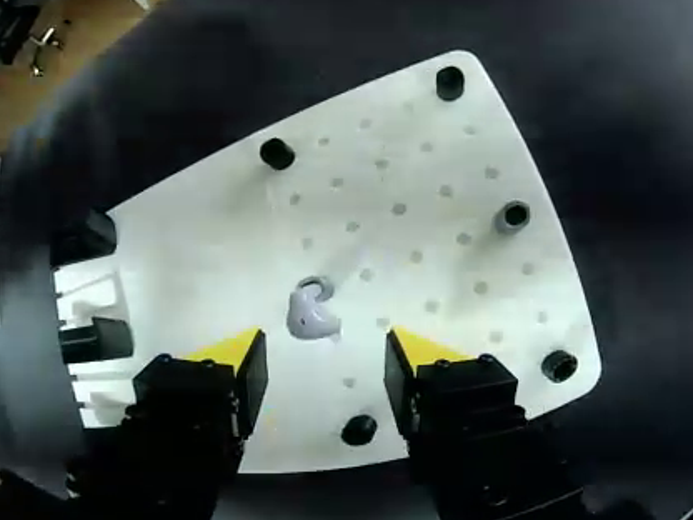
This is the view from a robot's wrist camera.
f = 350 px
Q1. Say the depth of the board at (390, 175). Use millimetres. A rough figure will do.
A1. 139

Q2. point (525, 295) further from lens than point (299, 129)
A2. No.

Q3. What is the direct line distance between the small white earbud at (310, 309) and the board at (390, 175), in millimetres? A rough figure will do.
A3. 63

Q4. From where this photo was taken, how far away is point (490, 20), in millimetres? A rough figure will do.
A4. 136

